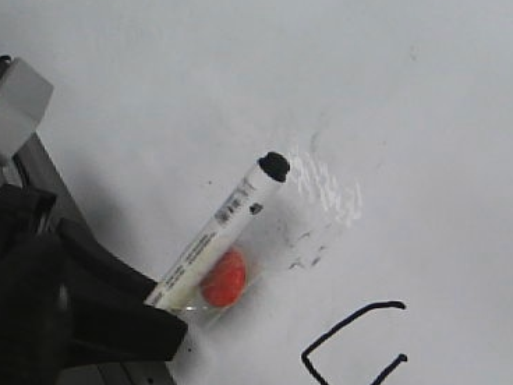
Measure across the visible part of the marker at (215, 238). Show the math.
Physical span ≈ 9.4 cm
Edges: (160, 308), (282, 157)
Span in the image = √((282 − 160)² + (308 − 157)²) = 194 px
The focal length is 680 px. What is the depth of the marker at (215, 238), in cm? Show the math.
Depth = focal length × physical span ÷ span in the image = 680 × 9.4 ÷ 194 = 32.9 cm
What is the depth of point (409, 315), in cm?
31.2
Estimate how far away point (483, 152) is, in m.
0.32
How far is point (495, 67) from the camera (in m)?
0.33
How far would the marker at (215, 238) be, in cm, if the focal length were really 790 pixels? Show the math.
Depth = focal length × physical span ÷ span in the image = 790 × 9.4 ÷ 194 = 38.3 cm
